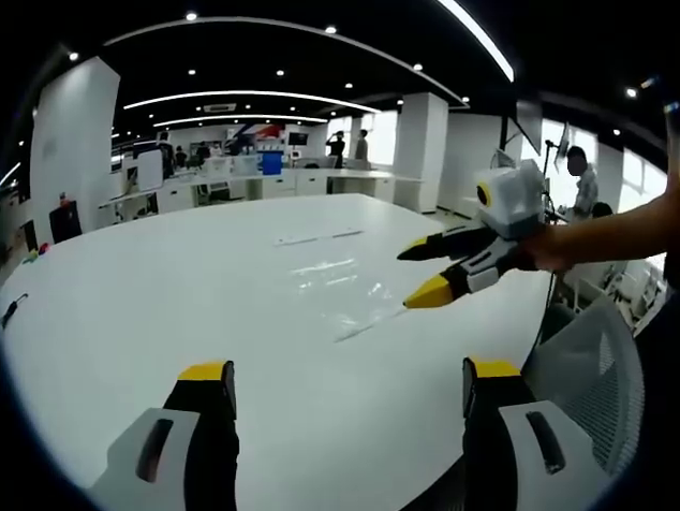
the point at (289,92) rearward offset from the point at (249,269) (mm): 3889
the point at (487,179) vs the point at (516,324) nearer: point at (487,179)
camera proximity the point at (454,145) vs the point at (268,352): point at (268,352)
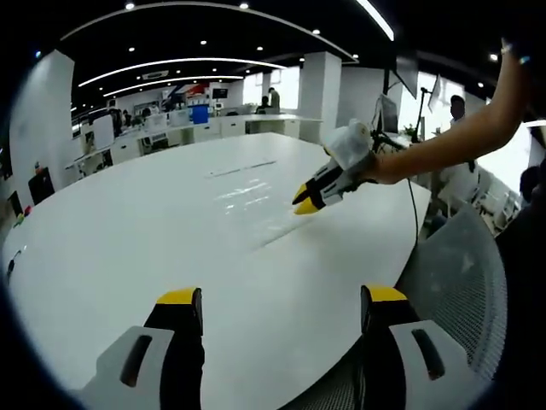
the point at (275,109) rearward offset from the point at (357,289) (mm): 3879
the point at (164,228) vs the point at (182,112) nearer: point at (164,228)
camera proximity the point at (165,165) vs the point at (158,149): point at (165,165)
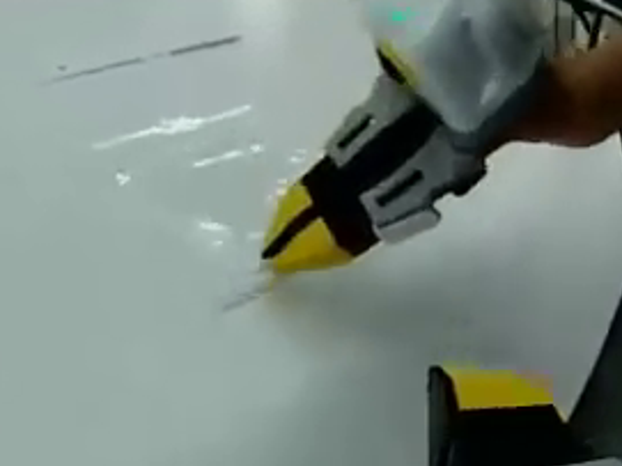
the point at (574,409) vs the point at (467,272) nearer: point at (574,409)
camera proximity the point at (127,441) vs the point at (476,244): point at (127,441)
